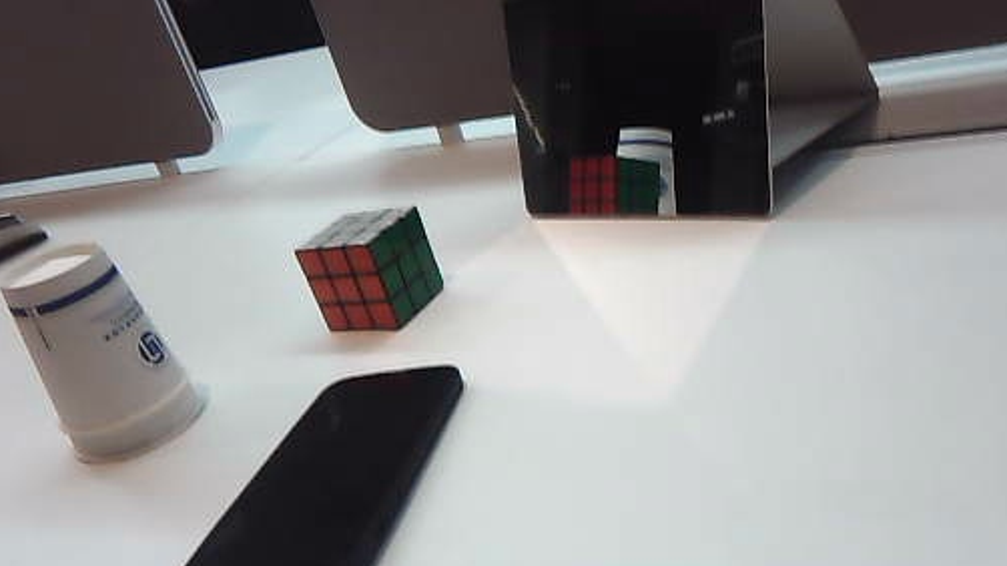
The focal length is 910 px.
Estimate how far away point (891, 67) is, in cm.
75.5
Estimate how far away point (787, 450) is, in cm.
36.8
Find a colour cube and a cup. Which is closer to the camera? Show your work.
Colour cube: at (368, 265), depth ≈ 54.0 cm
Cup: at (123, 396), depth ≈ 48.6 cm
Compare the depths: 48.6 < 54.0
Answer: cup
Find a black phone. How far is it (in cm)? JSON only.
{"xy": [305, 530], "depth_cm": 38.1}
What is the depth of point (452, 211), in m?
0.73
